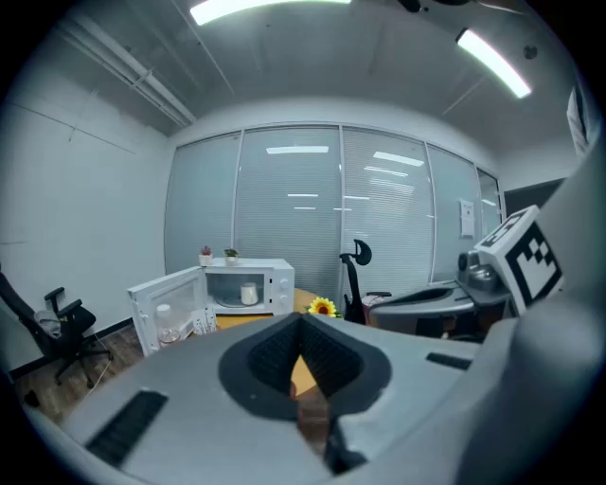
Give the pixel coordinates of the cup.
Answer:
(249, 295)

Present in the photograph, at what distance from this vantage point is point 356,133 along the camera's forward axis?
132.7cm

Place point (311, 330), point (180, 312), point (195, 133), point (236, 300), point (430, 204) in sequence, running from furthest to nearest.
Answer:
1. point (195, 133)
2. point (430, 204)
3. point (236, 300)
4. point (180, 312)
5. point (311, 330)

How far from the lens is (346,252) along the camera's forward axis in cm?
133.4

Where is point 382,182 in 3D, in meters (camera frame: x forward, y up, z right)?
(1.314, 0.635, 0.827)

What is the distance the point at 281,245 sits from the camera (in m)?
1.383

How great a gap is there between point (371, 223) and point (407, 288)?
826 mm

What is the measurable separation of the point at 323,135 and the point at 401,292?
1.899 m

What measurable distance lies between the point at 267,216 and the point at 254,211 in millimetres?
152

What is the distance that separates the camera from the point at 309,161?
135.2 cm

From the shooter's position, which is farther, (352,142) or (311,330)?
(352,142)

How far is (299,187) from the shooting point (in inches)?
53.60

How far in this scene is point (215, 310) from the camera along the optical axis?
1.930 ft

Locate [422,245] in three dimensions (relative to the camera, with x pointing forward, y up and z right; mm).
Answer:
(1295, -31, 1313)

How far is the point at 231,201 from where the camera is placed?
4.559 ft

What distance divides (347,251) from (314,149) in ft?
3.663

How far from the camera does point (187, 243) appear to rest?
1.418 meters

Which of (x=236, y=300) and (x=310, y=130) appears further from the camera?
(x=310, y=130)
